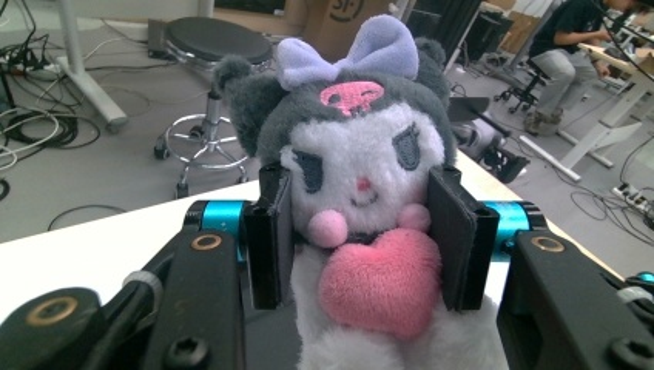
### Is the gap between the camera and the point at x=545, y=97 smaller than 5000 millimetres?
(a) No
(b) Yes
(b)

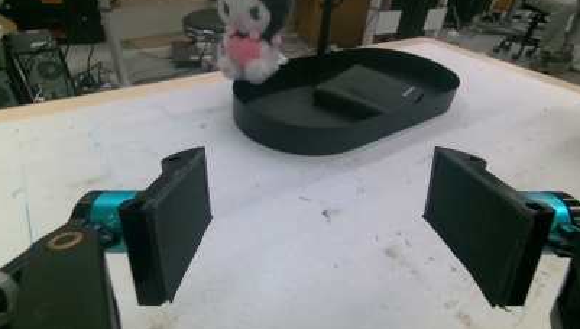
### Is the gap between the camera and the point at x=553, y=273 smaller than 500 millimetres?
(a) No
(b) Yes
(b)

